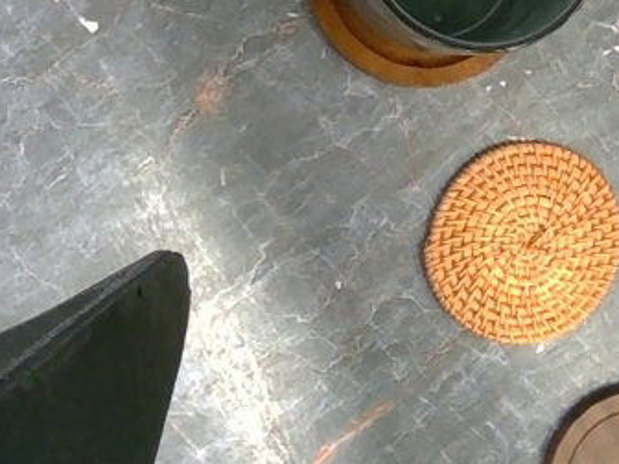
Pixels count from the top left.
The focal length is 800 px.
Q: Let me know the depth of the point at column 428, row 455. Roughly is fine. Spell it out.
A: Sixteen inches
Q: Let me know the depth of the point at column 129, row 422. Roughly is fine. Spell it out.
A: Five inches
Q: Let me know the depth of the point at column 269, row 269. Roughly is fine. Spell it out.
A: Fifteen inches
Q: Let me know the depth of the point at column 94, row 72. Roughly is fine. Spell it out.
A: Fourteen inches
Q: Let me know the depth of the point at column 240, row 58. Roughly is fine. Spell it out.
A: Fourteen inches
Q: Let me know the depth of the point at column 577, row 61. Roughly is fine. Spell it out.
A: Fourteen inches
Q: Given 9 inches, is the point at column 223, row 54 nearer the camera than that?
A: No
